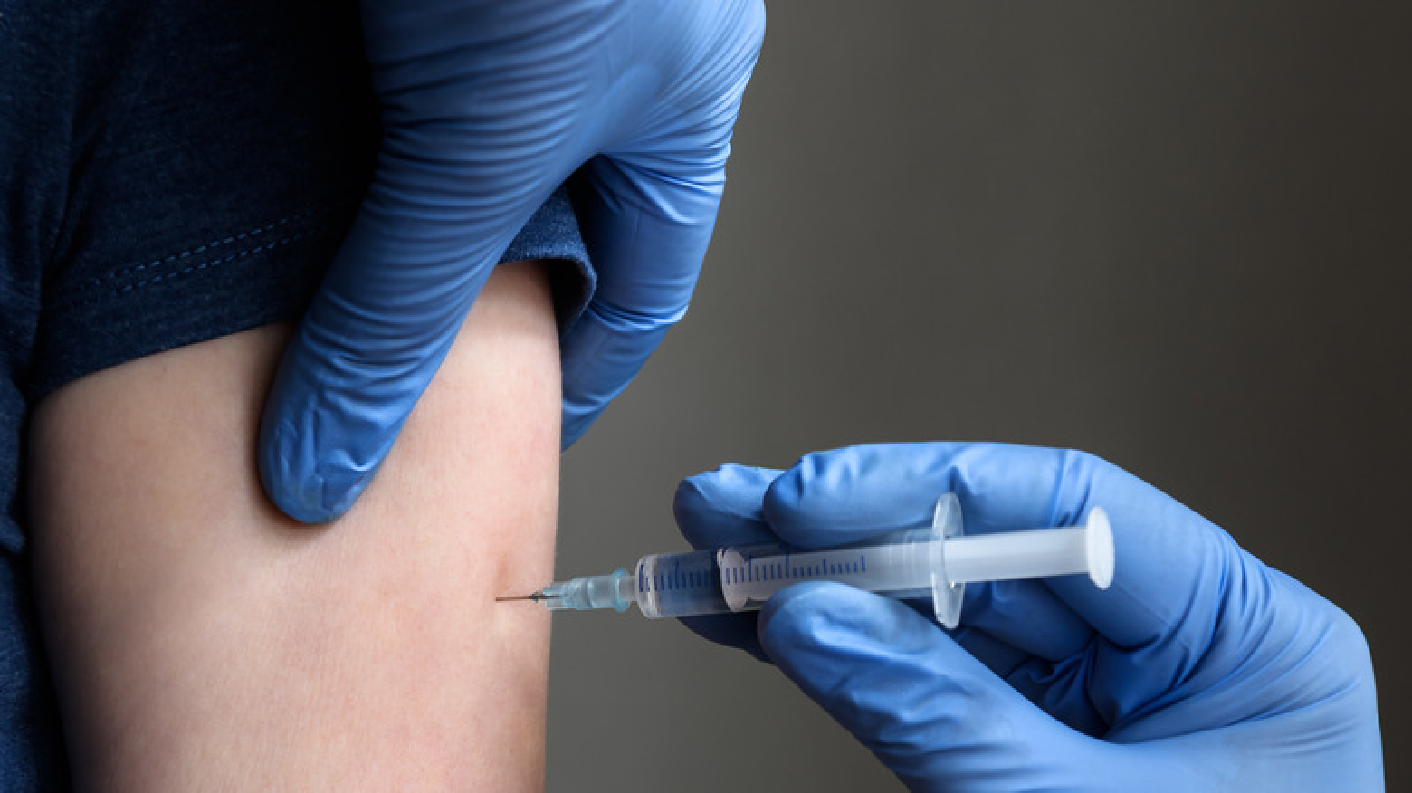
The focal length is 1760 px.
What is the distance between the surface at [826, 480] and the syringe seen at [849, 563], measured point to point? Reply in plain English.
About 1.5cm apart.
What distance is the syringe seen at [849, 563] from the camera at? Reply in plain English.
Its depth is about 29.2cm.
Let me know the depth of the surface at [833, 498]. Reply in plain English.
Estimated at 29.7cm.
